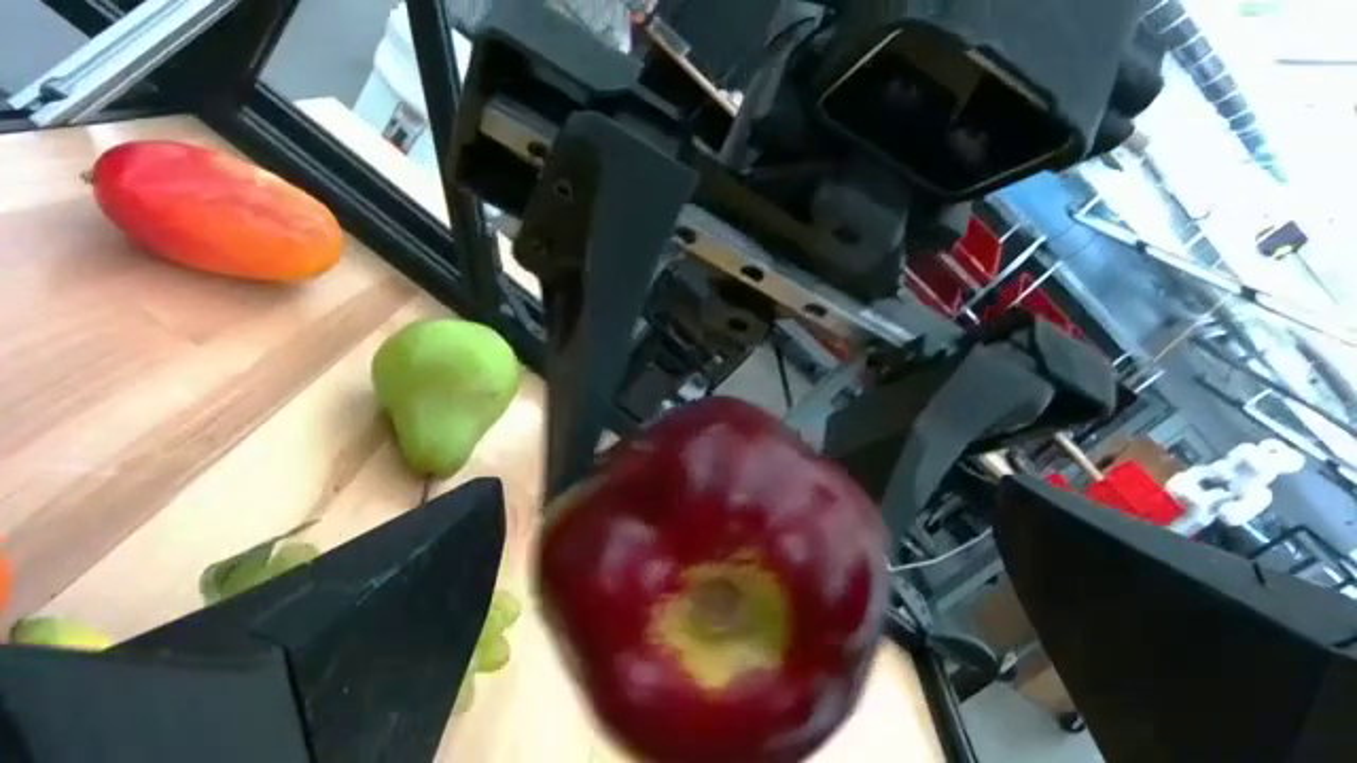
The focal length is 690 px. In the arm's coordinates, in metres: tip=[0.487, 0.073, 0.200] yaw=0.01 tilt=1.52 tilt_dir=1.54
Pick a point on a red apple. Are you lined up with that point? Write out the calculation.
Red apple: at (713, 586)
Spot straight below the gripper: (747, 501)
Error right in the picture ≈ -0.001 m
Error up in the picture ≈ -0.014 m
Picture right, in the arm's axes = (cos(yaw), sin(yaw)) = (cos(0.01), sin(0.01)) = (1.000, 0.010)
Picture up, in the arm's axes = (-sin(yaw), cos(yaw)) = (-0.010, 1.000)
Move = error right * picture right + error up * picture up = -0.001 * (1.000, 0.010) + (-0.014) * (-0.010, 1.000) = (-0.001, -0.014) m
Goal = tip + move = (0.487, 0.073) + (-0.001, -0.014) = (0.486, 0.059) m
Length of the move = sqrt((-0.001)^2 + (-0.014)^2) = 0.014 m
Lined up (within 0.02 m)? 0.014 < 0.02, so yes
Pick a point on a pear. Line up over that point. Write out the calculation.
Pear: at (446, 363)
Spot straight below the gripper: (747, 501)
Error right in the picture ≈ -0.054 m
Error up in the picture ≈ 0.234 m
Picture right, in the arm's axes = (cos(yaw), sin(yaw)) = (cos(0.01), sin(0.01)) = (1.000, 0.010)
Picture up, in the arm's axes = (-sin(yaw), cos(yaw)) = (-0.010, 1.000)
Move = error right * picture right + error up * picture up = -0.054 * (1.000, 0.010) + 0.234 * (-0.010, 1.000) = (-0.056, 0.233) m
Goal = tip + move = (0.487, 0.073) + (-0.056, 0.233) = (0.431, 0.306) m
Length of the move = sqrt((-0.056)^2 + 0.233^2) = 0.240 m
Lined up before moving (within 0.02 m)? 0.240 >= 0.02, so no
